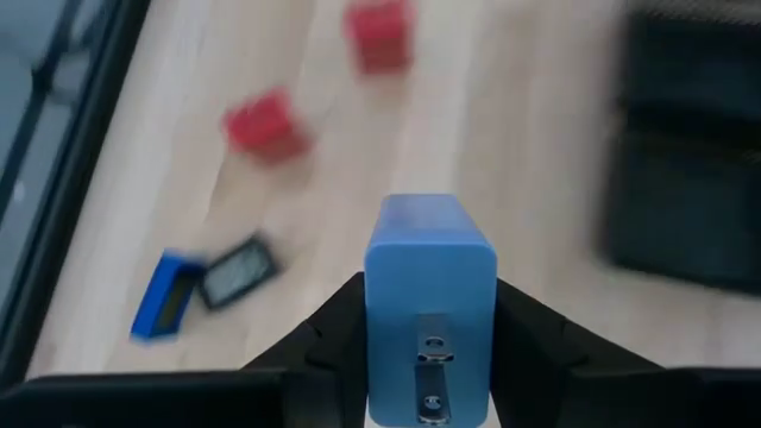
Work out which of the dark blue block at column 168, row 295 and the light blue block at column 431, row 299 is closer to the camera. The light blue block.
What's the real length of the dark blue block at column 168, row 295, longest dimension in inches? 2.3 inches.
